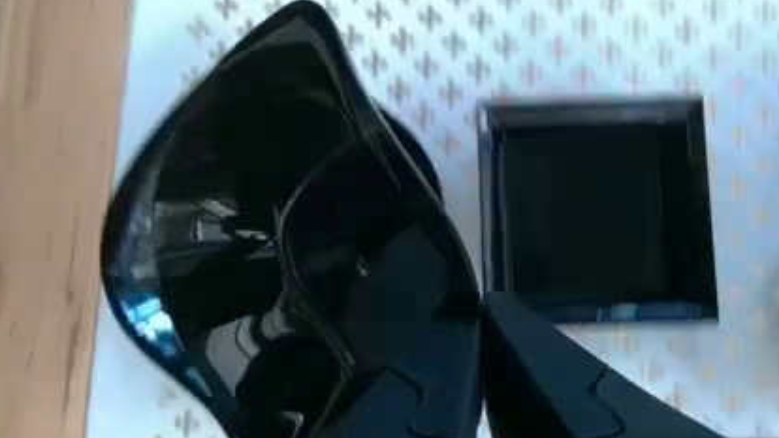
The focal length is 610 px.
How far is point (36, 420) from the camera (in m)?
0.332
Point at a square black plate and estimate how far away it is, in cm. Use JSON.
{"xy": [595, 209], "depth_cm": 17.5}
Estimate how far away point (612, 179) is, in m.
0.175
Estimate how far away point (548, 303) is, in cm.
17.3
